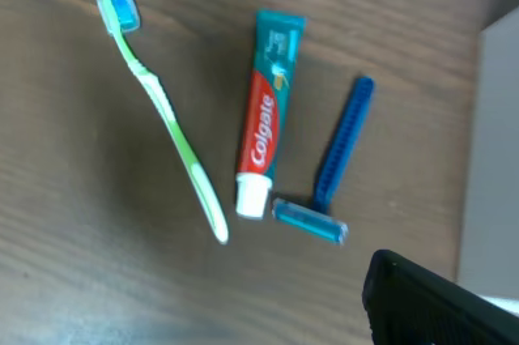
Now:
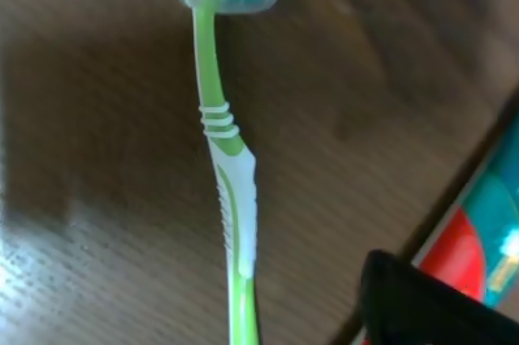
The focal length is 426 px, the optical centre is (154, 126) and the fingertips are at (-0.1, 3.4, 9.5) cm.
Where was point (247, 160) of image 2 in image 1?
[153, 77]
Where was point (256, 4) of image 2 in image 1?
[135, 27]
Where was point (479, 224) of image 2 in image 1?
[259, 69]
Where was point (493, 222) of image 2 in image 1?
[264, 66]
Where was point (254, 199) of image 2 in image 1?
[162, 91]
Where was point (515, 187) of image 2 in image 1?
[265, 51]
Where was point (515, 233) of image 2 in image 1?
[273, 66]
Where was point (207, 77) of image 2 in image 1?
[125, 52]
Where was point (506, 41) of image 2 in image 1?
[240, 11]
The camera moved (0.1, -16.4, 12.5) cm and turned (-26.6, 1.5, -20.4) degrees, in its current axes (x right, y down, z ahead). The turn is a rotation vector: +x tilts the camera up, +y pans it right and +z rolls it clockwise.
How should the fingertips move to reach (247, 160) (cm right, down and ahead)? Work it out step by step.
In image 1: (153, 77)
Lens distortion: small
With the camera's turn undone = (153, 77) rotated by (26.6, -1.5, 20.4) degrees = (201, -146)
Shift in y = -146 - 160 = -306 px
Pixels from centre = -146 - 126 = -272 px
Depth = (focal length * move down - pixels from centre * move ahead) / shift = (426 * (-16.4) - (-272) * 12.5) / (-306) = (-6986.4 - (-3400)) / (-306) = -3586.4 / (-306) = 11.7 cm
Right of the camera = (x - centre x) * depth / focal length = (247 - 154) * 11.7 / 426 = 2.6 cm
Down from the camera = (y - centre y) * depth / focal length = (160 - 126) * 11.7 / 426 = 0.9 cm
From the fingertips = (right, down, depth) - fingertips = (2.6, 0.9, 11.7) - (-0.1, 3.4, 9.5) = (2.7, -2.5, 2.2) cm
Would closing now pinch that exact spot? no
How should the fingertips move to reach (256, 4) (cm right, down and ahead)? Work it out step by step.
In image 1: (135, 27)
Lens distortion: small
With the camera's turn undone = (135, 27) rotated by (26.6, -1.5, 20.4) degrees = (204, -225)
Shift in y = -225 - 4 = -229 px
Pixels from centre = -225 - 126 = -351 px
Depth = (focal length * move down - pixels from centre * move ahead) / shift = (426 * (-16.4) - (-351) * 12.5) / (-229) = (-6986.4 - (-4387.5)) / (-229) = -2598.9 / (-229) = 11.3 cm
Right of the camera = (x - centre x) * depth / focal length = (256 - 154) * 11.3 / 426 = 2.7 cm
Down from the camera = (y - centre y) * depth / focal length = (4 - 126) * 11.3 / 426 = -3.2 cm
From the fingertips = (right, down, depth) - fingertips = (2.7, -3.2, 11.3) - (-0.1, 3.4, 9.5) = (2.8, -6.6, 1.8) cm
Would closing now pinch that exact spot? no
